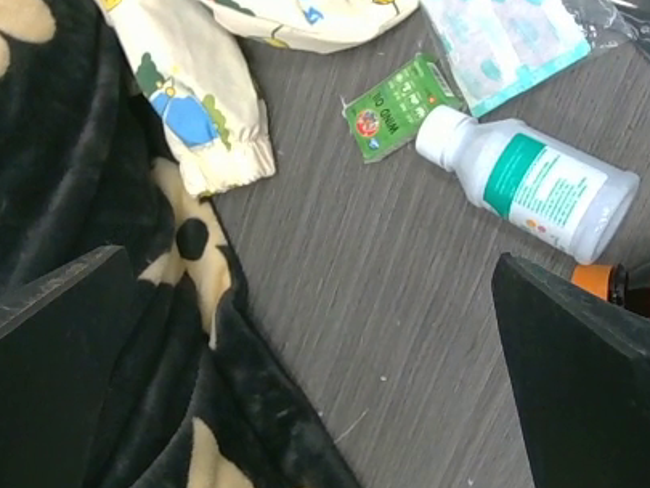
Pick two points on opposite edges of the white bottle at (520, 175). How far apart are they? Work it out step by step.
Real span ≈ 4.1 cm
Opposite edges: (500, 216), (541, 134)
Span in pixels = sqrt((541 - 500)^2 + (216 - 134)^2) = 92 px
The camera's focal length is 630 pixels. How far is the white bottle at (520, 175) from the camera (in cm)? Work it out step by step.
Distance from the camera = focal length * real span / span in pixels = 630 * 4.1 / 92 = 28.1 cm
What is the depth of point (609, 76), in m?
0.297
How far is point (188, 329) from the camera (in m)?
0.392
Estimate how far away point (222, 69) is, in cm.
39.1
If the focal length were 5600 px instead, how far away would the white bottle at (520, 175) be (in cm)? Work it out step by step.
Distance from the camera = focal length * real span / span in pixels = 5600 * 4.1 / 92 = 249.6 cm
